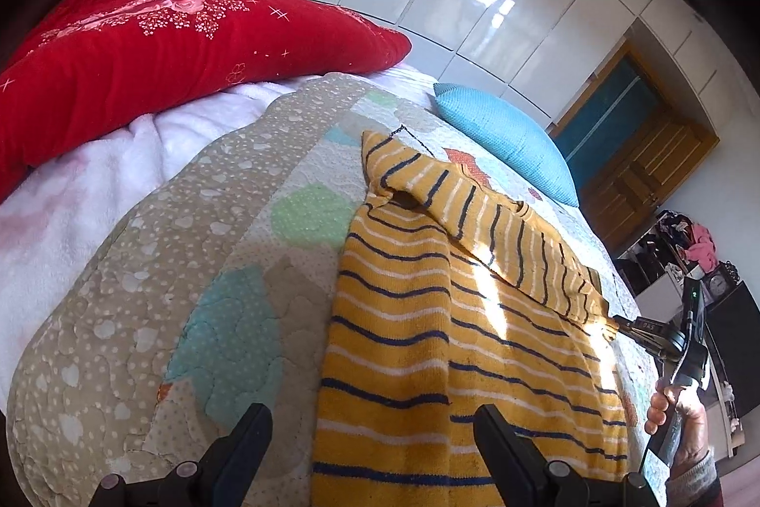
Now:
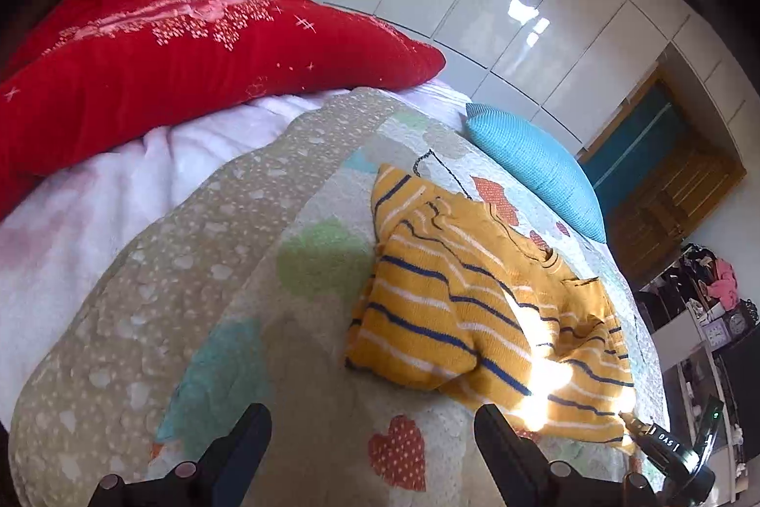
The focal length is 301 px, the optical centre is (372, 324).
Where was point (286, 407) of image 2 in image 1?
[291, 340]
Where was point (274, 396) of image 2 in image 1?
[279, 330]
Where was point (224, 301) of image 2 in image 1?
[225, 252]
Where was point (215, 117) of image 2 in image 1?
[198, 104]
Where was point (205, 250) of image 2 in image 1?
[203, 211]
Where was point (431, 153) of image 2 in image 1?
[403, 128]
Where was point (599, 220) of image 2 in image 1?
[570, 185]
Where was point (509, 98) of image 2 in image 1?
[476, 78]
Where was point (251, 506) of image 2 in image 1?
hidden
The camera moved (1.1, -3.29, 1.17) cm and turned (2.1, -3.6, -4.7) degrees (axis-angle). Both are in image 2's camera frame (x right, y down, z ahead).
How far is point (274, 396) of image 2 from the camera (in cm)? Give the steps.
Same point in image 1: (279, 330)
Lens distortion: small
Without the rotation = (279, 330) rotated by (-2.1, 3.6, 4.7) degrees = (299, 334)
Parallax in y = 334 − 396 = -62 px
Pixels from centre = 334 − 324 = 10 px
Depth = (focal length × move down − pixels from centre × move ahead) ÷ parallax = (301 × (-3.29) − 10 × 1.17) ÷ (-62) = (-990.29 − 11.7) ÷ (-62) = -1001.99 ÷ (-62) = 16.2 cm
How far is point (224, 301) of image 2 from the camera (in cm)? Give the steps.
Same point in image 1: (225, 252)
Lens distortion: too large to triangulate
Estimated depth ≈ 16.7 cm
